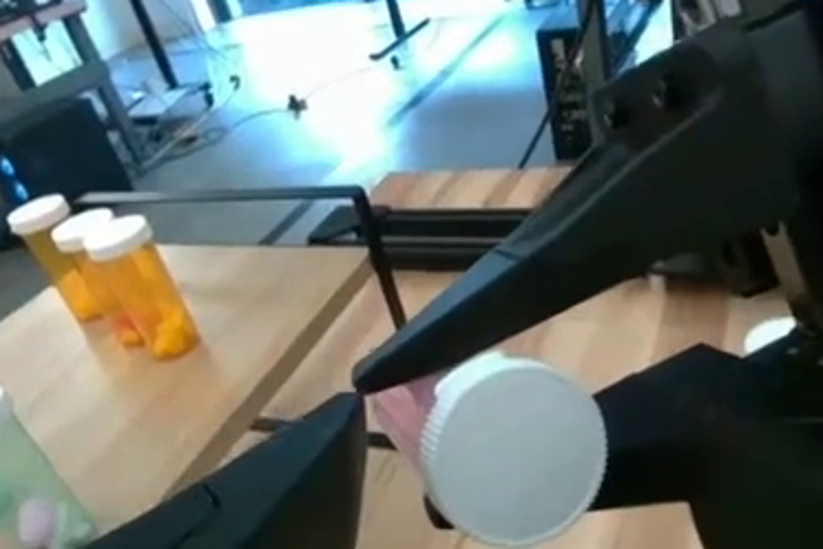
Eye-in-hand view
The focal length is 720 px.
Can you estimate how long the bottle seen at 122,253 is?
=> Roughly 0.064 m.
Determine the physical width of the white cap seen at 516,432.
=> Roughly 0.027 m.
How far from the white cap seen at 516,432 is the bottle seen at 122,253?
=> Roughly 0.244 m.
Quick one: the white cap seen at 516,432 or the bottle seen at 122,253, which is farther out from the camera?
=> The bottle.
